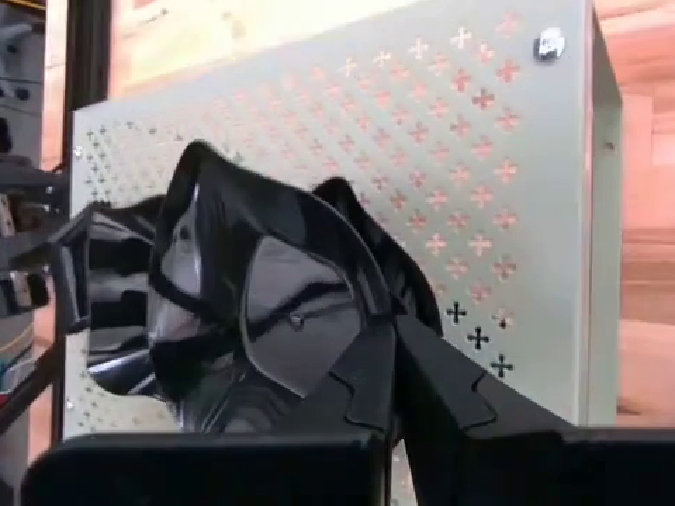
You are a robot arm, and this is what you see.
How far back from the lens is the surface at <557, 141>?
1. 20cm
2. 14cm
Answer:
2.
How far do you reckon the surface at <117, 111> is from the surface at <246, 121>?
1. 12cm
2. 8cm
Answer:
1.
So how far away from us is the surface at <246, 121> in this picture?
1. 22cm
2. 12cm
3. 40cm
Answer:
1.
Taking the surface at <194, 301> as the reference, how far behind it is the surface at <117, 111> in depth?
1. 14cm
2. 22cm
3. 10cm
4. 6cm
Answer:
1.
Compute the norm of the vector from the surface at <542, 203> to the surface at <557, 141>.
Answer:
2cm
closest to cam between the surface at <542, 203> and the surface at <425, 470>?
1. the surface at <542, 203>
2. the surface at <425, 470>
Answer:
2.
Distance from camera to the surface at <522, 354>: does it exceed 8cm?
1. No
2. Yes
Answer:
2.
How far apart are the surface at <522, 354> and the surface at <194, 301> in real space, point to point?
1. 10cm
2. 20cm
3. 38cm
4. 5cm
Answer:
1.
